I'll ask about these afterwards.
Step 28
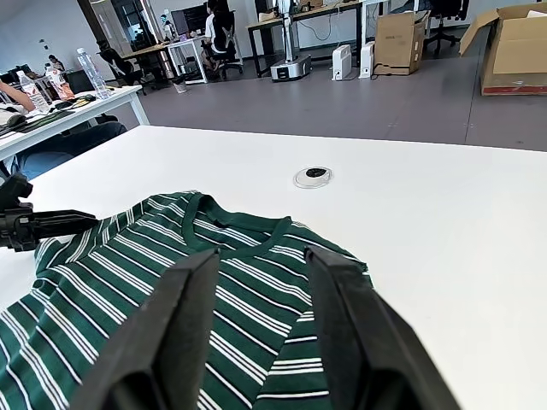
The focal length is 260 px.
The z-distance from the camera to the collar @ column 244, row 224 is 32.3 cm.
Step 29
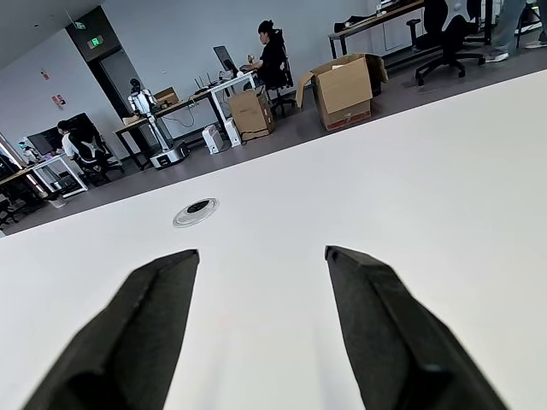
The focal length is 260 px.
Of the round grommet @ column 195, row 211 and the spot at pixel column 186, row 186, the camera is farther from the spot at pixel column 186, row 186.
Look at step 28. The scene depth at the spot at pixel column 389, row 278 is 24.2 cm.
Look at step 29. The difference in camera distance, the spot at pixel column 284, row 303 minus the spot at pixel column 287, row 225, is -7.7 cm.
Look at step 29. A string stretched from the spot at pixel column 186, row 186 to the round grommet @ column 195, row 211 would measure 10.5 cm.
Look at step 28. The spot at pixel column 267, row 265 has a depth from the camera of 26.9 cm.
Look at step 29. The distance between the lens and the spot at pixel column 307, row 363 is 14.1 cm.
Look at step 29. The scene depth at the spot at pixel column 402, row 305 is 6.0 cm.
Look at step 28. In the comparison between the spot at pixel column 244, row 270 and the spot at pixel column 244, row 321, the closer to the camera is the spot at pixel column 244, row 321.
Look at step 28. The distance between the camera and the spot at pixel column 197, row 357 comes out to 7.3 cm.
